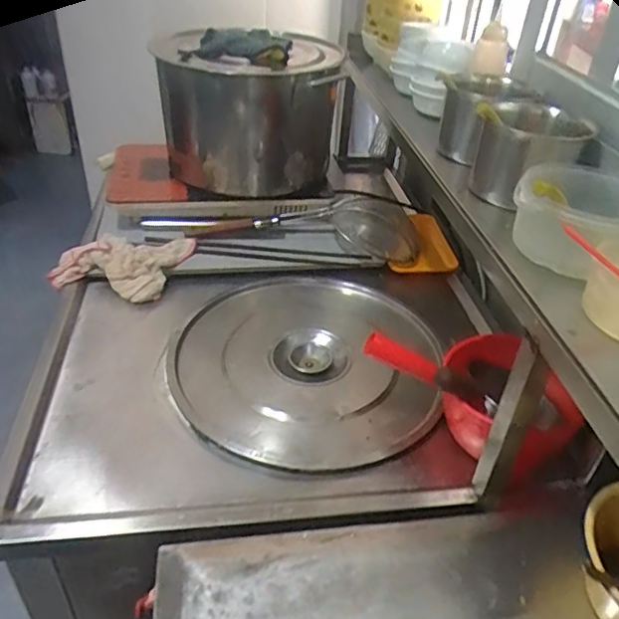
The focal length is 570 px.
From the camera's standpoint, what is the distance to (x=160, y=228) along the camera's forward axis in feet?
3.727

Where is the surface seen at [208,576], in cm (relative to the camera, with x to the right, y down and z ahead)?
(-9.5, 25.1, 53.2)

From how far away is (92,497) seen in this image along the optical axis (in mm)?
634

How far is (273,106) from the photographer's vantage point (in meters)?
1.010

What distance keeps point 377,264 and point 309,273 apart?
0.126 m

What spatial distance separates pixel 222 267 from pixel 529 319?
2.086ft

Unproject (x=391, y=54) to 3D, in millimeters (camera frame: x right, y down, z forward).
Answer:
(150, -466, 1033)

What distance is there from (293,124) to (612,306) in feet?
2.358

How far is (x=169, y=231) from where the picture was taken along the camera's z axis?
1130 millimetres

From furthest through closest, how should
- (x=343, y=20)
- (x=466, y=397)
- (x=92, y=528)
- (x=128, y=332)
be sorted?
1. (x=343, y=20)
2. (x=128, y=332)
3. (x=466, y=397)
4. (x=92, y=528)

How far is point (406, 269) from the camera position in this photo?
102.9 centimetres

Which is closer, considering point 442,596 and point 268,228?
point 442,596

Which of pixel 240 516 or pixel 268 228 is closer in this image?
pixel 240 516

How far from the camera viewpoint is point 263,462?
67.7 centimetres

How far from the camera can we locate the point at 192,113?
3.280 ft

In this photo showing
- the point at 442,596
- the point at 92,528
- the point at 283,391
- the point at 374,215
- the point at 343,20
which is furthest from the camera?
the point at 343,20

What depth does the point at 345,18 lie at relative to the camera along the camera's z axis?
5.791 ft

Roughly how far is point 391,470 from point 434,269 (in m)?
0.477

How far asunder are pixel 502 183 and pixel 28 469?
0.655 metres

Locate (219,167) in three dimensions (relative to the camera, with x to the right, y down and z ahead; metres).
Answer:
(-0.183, -0.288, 1.150)

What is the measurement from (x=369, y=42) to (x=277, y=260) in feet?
1.632

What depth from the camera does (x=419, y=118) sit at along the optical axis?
0.988 meters
